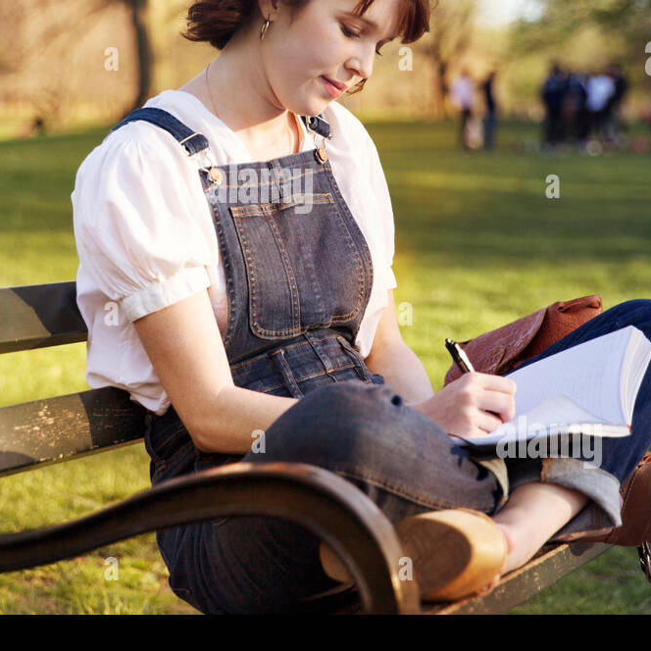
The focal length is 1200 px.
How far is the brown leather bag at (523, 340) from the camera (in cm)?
252.5
